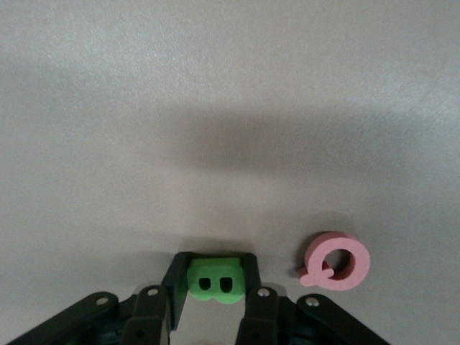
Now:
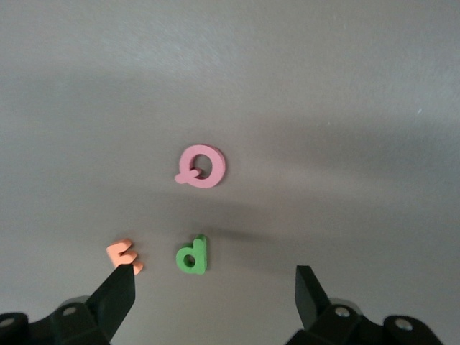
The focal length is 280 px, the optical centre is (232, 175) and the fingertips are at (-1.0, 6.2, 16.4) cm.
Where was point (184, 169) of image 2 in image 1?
[314, 269]
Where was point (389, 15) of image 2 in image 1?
out of view
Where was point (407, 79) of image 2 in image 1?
out of view
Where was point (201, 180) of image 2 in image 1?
[337, 281]
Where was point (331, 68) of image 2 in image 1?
out of view
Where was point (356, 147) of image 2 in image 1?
out of view
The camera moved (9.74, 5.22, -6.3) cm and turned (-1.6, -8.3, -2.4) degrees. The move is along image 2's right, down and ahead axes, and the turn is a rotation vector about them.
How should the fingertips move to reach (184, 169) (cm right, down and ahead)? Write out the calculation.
Match in image 1: (314, 269)
Lens distortion: small
With the camera's turn undone = (314, 269) rotated by (1.6, 8.3, 2.4) degrees = (355, 270)
Disparity in x = 355 − 184 = 171 px
Pixels from centre = 355 − 232 = 123 px
Depth = (focal length × move right − pixels from centre × move ahead) ÷ disparity = (280 × 9.74 − 123 × (-6.3)) ÷ 171 = (2727.2 − (-774.9)) ÷ 171 = 3502.1 ÷ 171 = 20.5 cm
Right of the camera = (x − centre x) × depth ÷ focal length = (184 − 232) × 20.5 ÷ 280 = -3.5 cm
Down from the camera = (y − centre y) × depth ÷ focal length = (169 − 175) × 20.5 ÷ 280 = -0.4 cm
Offset = (right, down, depth) − fingertips = (-3.5, -0.4, 20.5) − (-1.0, 6.2, 16.4) = (-2.5, -6.6, 4.1) cm
Would closing now pinch that exact spot? no
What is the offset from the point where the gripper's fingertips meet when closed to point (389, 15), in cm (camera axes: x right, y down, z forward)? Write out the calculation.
Match in image 1: out of view, so can't triangulate
Estimated depth ≈ 16.4 cm
Right of the camera ≈ 9.3 cm
Down from the camera ≈ -9.5 cm
Offset = (right, down, depth) − fingertips = (9.3, -9.5, 16.4) − (-1.0, 6.2, 16.4) = (10.3, -15.7, 0.0) cm
Would closing now pinch that exact spot? no
